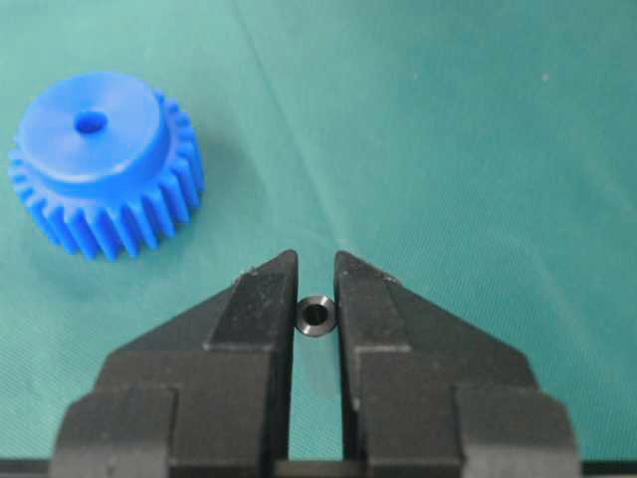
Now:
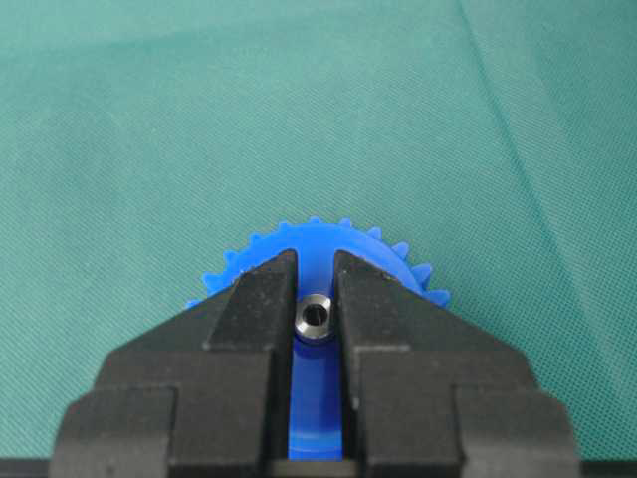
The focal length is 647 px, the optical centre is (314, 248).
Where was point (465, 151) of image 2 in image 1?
[222, 54]
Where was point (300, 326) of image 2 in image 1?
moved
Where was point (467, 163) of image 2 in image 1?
[223, 61]
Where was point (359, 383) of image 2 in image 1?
on the gripper
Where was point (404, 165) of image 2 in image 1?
[180, 66]
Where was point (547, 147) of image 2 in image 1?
[277, 47]
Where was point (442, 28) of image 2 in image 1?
out of view
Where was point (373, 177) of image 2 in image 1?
[158, 75]
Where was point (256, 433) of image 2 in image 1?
on the gripper
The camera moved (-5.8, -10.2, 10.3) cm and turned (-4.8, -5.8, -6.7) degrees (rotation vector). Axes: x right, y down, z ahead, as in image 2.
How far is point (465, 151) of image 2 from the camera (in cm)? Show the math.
In image 1: (222, 54)
Lens distortion: small
Corrected for the turn = (222, 54) rotated by (4.8, 5.8, 6.7) degrees = (313, -11)
Parallax in y = -11 - 151 = -162 px
Pixels from centre = -11 - 248 = -259 px
Depth = (focal length · move down - pixels from centre · move ahead) / parallax = (647 · (-10.2) - (-259) · 10.3) / (-162) = (-6599.4 - (-2667.7)) / (-162) = -3931.7 / (-162) = 24.3 cm
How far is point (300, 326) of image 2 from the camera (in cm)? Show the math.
In image 1: it moved, so can't triangulate
Estimated depth ≈ 14.7 cm
